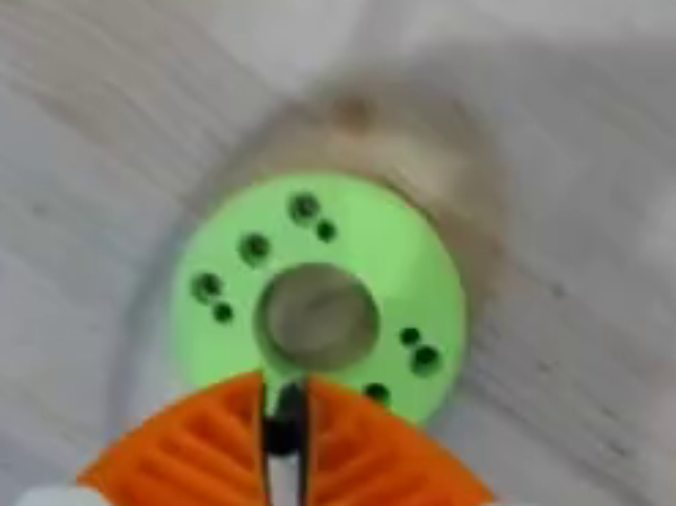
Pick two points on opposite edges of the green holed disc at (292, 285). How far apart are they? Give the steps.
Real size ≈ 8.7 cm
Edge pixels: (176, 270), (464, 309)
Apparent size = sqrt((464 - 176)^2 + (309 - 270)^2) = 291 px
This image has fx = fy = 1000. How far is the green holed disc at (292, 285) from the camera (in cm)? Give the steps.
Distance = focal length * real size / apparent size = 1000 * 8.7 / 291 = 29.9 cm
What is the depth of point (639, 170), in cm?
30.0
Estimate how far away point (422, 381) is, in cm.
30.3
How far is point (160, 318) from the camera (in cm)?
32.9
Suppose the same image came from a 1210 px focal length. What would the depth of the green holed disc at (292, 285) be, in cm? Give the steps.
Distance = focal length * real size / apparent size = 1210 * 8.7 / 291 = 36.2 cm
